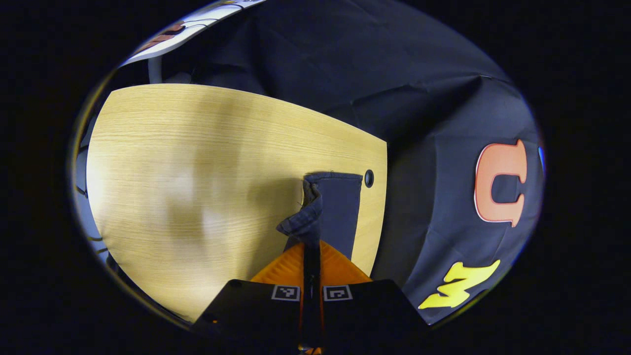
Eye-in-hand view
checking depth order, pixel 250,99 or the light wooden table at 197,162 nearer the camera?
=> The light wooden table at 197,162 is the nearer one.
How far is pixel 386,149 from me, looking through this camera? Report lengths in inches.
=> Pixel 386,149 sits about 20.7 in away.
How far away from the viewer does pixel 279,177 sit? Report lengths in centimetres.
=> 24.4 cm, roughly.
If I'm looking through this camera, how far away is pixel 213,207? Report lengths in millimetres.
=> Somewhere near 177 mm.
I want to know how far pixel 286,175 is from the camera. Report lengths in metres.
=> 0.253 m, roughly.
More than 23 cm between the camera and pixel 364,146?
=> Yep.
